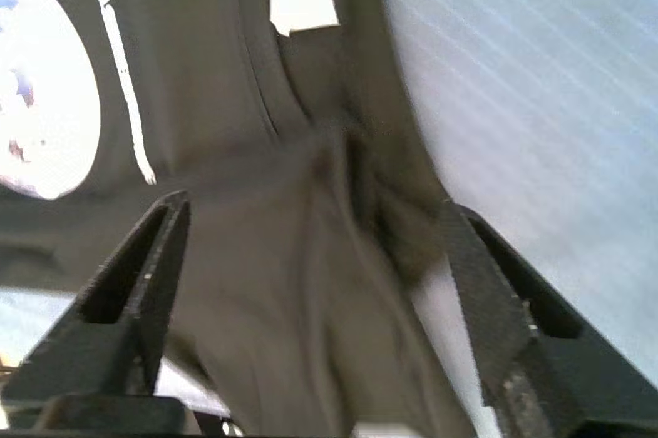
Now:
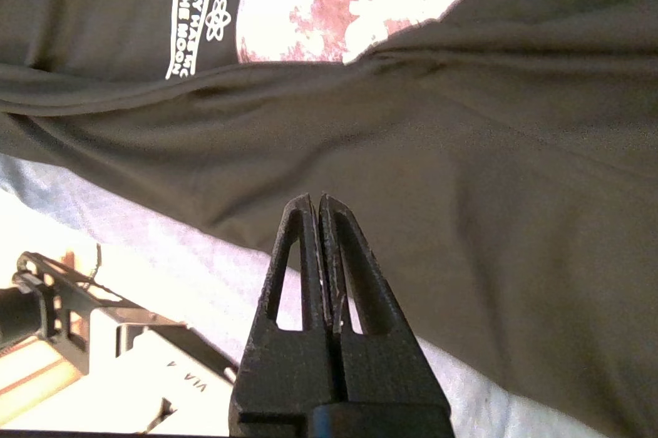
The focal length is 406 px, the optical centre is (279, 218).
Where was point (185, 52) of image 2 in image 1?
out of view
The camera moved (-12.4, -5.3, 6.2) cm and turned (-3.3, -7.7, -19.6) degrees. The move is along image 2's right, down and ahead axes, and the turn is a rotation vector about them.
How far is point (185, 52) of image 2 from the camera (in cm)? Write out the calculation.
Match in image 1: out of view, so can't triangulate
Depth ≈ 23.3 cm
